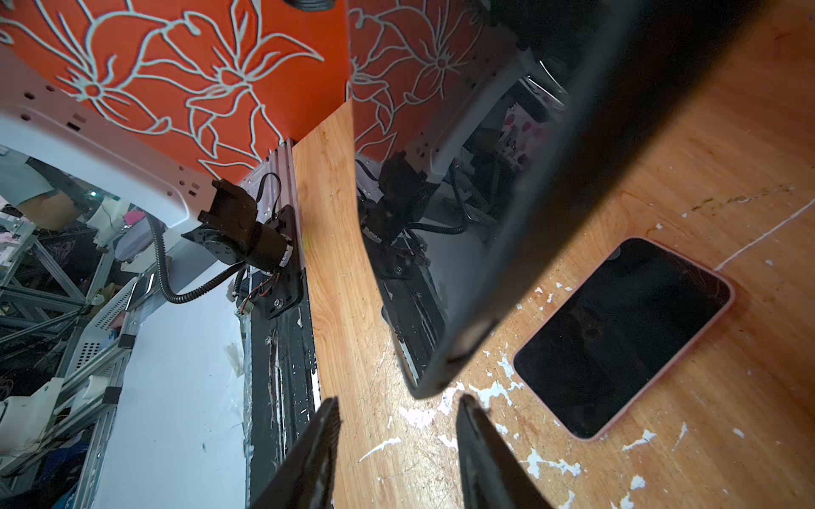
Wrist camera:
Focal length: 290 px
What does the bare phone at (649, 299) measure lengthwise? 5.8 inches
